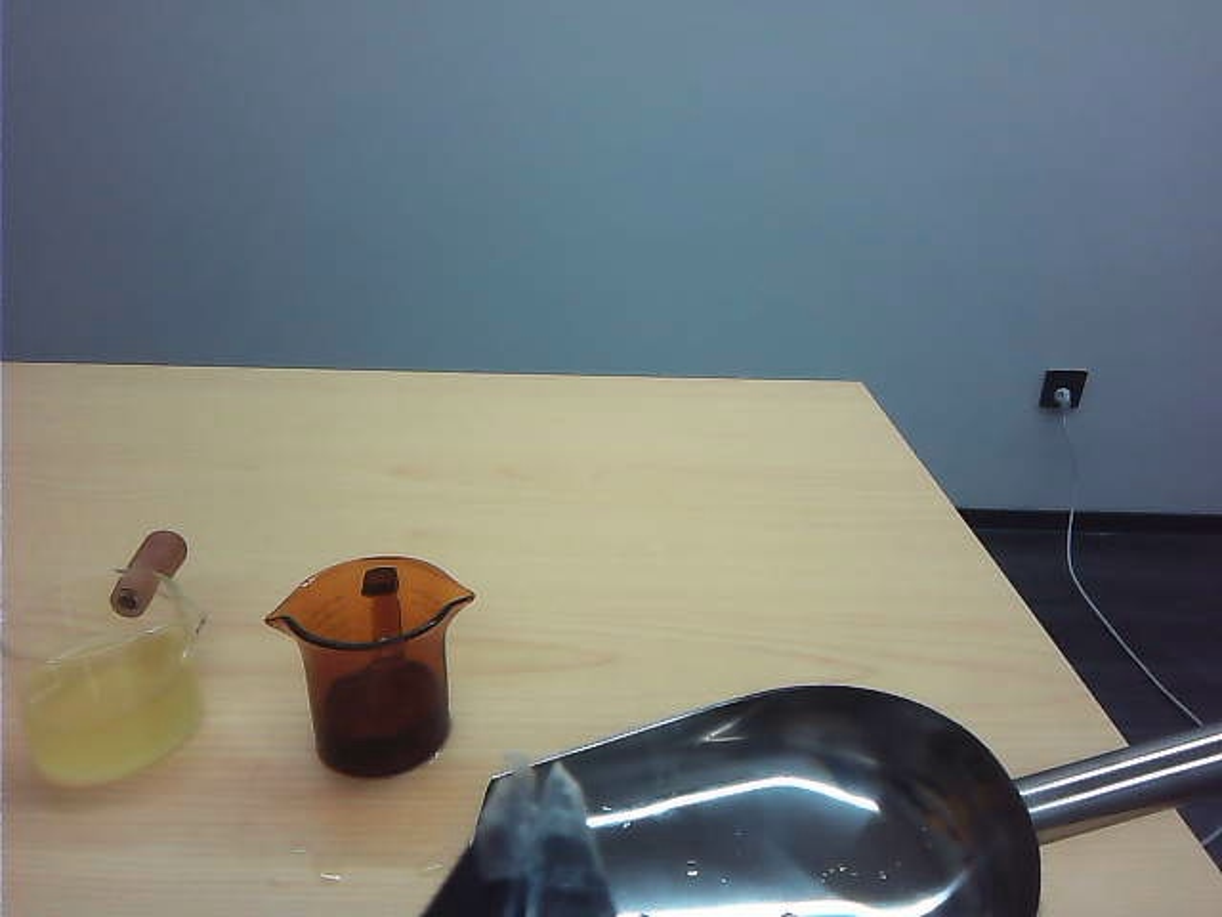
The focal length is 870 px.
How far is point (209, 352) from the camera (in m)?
1.768
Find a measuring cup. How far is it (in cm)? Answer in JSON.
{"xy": [113, 677], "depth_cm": 32.0}
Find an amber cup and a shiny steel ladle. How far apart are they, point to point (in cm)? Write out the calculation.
Amber cup: pixel (377, 661), depth: about 29.8 cm
Shiny steel ladle: pixel (841, 805), depth: about 28.2 cm
Difference in the image plane: about 16.1 cm
Depth difference = 29.8 - 28.2 = 1.6 cm
Distance = sqrt(difference in the image plane^2 + depth difference^2) = sqrt(16.1^2 + 1.6^2) = 16.2 cm
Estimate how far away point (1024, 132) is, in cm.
172.1
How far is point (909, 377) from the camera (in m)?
1.956
